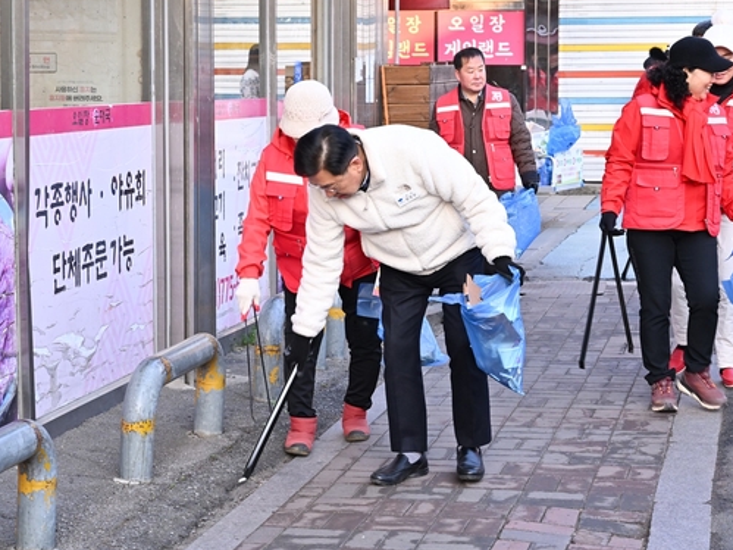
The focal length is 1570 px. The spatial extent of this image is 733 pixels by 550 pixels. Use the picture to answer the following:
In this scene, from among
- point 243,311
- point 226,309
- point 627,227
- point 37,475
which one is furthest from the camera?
point 226,309

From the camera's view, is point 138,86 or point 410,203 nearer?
point 410,203

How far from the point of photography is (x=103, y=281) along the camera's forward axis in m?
7.50

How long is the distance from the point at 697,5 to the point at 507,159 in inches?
423

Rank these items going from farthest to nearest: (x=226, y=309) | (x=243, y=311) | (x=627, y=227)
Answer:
1. (x=226, y=309)
2. (x=627, y=227)
3. (x=243, y=311)

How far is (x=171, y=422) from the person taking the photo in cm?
744

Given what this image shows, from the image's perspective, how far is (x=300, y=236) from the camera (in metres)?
6.81

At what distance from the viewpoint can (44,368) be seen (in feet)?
22.8

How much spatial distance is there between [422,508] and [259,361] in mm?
2589

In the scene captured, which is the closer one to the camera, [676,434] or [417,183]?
[417,183]

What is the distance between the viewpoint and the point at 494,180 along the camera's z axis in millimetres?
10724

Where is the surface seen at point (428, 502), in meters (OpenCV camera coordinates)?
(0.24, 0.88, 6.10)

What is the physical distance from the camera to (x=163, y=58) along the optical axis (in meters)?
8.12

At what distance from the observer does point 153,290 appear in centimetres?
816

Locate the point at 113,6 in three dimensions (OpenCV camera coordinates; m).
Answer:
(-1.25, -1.33, 7.81)

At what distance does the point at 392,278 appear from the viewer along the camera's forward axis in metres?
6.37

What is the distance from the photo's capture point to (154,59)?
807 centimetres

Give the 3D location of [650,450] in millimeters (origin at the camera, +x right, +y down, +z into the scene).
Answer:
(1245, 771, 6893)

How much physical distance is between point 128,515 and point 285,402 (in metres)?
1.22

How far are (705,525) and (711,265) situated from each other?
2.18 m

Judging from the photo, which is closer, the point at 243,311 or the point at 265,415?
the point at 243,311

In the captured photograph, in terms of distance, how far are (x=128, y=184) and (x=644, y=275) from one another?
2555 millimetres

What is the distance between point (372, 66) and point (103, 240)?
4.81 m
